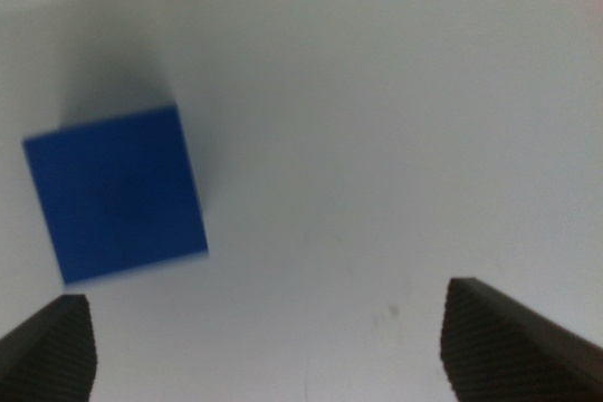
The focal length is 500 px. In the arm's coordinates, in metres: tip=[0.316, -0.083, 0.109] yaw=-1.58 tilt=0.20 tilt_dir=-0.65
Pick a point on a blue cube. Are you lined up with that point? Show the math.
Blue cube: at (109, 168)
Going straight down, the gripper lands at: (227, 213)
Gap right in the picture ≈ -0.040 m
Gap up in the picture ≈ 0.033 m
Picture right, in the arm's axes = (cos(yaw), sin(yaw)) = (cos(-1.58), sin(-1.58)) = (-0.009, -1.000)
Picture up, in the arm's axes = (-sin(yaw), cos(yaw)) = (1.000, -0.009)
Move = gap right × picture right + gap up × picture up = -0.040 × (-0.009, -1.000) + 0.033 × (1.000, -0.009) = (0.033, 0.040) m
New position = tip + move = (0.316, -0.083) + (0.033, 0.040) = (0.349, -0.043) m
Distance to move = √(0.033² + 0.040²) = 0.052 m
Lined up (within 0.02 m)? 0.052 ≥ 0.02, so no
